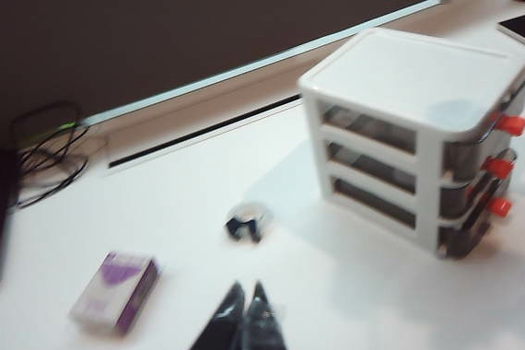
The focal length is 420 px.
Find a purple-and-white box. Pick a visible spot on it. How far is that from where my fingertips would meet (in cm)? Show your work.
Where the fingertips would meet: at (247, 301), depth ≈ 9.5 cm
Purple-and-white box: at (108, 307), depth ≈ 39.3 cm
Ahead = object depth − fingertip depth = 39.3 − 9.5 = 29.8 cm
Right of the fingertips ≈ -15.9 cm
Down from the fingertips ≈ 12.4 cm
Distance = √(ahead² + right² + down²) = √(29.8² + (-15.9)² + 12.4²) = 36.0 cm
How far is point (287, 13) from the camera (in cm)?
71.3
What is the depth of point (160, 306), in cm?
41.6
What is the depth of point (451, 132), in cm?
30.8
